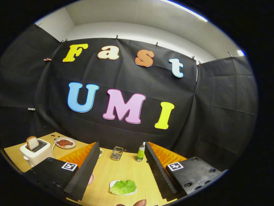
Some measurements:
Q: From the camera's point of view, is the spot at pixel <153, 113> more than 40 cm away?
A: Yes.
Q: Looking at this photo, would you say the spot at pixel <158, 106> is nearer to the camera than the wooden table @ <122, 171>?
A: No.
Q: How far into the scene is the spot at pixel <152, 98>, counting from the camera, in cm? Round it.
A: 90 cm.
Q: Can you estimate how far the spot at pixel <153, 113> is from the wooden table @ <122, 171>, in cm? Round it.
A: 64 cm.
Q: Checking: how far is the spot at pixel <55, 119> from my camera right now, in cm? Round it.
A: 73 cm.
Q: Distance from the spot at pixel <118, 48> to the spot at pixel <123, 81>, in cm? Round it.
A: 47 cm.
